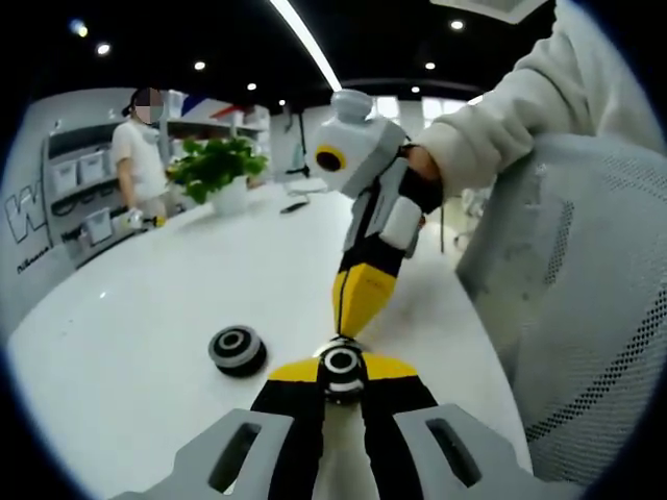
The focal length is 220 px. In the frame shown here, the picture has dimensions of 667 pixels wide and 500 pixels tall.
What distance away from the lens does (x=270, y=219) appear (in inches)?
22.28

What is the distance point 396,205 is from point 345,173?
6.4 centimetres

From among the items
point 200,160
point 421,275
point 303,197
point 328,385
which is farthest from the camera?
point 303,197

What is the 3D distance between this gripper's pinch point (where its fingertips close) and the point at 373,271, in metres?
0.057

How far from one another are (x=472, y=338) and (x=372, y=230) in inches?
4.65

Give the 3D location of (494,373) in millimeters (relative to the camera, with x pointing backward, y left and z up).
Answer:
(-112, -108, -81)

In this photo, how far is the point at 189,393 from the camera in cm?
11.3

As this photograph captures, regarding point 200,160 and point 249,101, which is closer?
point 200,160

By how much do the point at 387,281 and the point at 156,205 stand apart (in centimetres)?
127.8

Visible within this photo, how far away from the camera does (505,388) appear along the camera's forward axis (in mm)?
98

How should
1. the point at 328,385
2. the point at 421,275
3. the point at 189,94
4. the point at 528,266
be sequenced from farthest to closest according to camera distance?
the point at 189,94, the point at 421,275, the point at 528,266, the point at 328,385

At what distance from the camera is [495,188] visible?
0.210 metres

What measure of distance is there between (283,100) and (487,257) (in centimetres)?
577.0

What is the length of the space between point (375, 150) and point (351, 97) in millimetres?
52

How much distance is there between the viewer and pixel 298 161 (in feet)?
6.552

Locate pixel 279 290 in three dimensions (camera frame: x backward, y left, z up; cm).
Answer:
(-24.1, 6.5, -3.6)

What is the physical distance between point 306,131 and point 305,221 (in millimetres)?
5325

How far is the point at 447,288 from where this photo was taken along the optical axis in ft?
0.710

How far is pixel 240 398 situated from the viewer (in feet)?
0.382

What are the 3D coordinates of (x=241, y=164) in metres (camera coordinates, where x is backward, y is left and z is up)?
(-0.633, 0.317, 0.305)

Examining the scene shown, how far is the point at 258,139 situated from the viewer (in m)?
3.794

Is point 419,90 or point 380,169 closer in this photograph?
point 380,169

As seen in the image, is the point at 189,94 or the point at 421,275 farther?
the point at 189,94

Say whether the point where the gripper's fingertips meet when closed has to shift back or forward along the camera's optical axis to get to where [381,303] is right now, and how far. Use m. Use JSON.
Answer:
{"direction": "forward", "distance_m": 0.022}

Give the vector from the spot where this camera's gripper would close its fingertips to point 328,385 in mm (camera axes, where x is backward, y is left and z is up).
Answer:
(0, 9, -16)

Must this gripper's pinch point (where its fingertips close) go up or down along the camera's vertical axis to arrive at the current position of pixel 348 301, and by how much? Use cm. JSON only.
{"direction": "up", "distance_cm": 3.1}

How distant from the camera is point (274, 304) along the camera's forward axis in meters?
0.216
